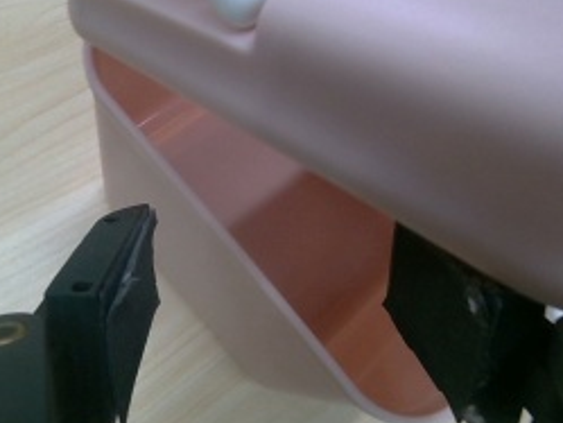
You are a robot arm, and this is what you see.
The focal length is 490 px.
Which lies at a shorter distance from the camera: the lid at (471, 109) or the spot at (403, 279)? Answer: the lid at (471, 109)
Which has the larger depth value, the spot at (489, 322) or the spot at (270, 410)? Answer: the spot at (270, 410)
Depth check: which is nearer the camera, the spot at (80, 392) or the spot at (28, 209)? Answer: the spot at (80, 392)
